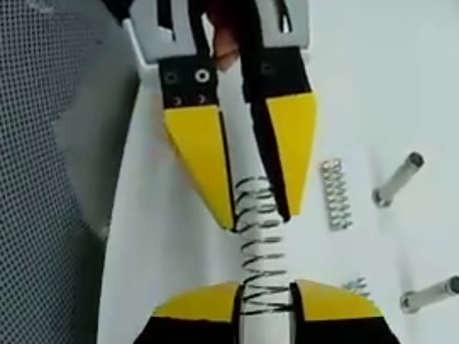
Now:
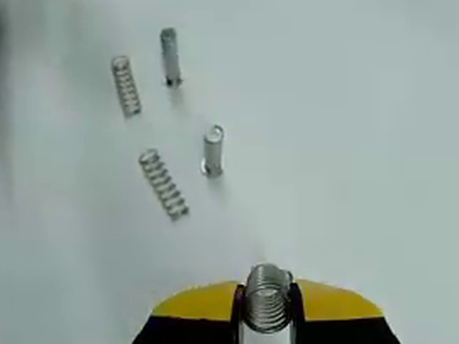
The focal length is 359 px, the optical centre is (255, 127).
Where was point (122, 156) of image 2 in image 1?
[319, 270]
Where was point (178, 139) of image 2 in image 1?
[379, 264]
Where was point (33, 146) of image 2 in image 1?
[209, 228]
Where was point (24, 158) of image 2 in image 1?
[195, 239]
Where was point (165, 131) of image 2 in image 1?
[367, 252]
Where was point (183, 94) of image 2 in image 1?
[388, 214]
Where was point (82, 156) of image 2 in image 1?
[271, 259]
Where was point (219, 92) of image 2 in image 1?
[421, 220]
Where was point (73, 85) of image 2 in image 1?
hidden
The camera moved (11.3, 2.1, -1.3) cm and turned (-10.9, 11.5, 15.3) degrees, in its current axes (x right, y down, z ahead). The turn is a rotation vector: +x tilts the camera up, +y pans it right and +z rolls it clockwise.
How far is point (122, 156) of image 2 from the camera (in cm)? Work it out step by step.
Match in image 1: (319, 270)
Lens distortion: too large to triangulate
Depth by eye ≈ 25.5 cm
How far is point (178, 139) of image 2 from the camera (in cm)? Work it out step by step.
Match in image 1: (379, 264)
Lens distortion: too large to triangulate
Depth by eye ≈ 26.7 cm
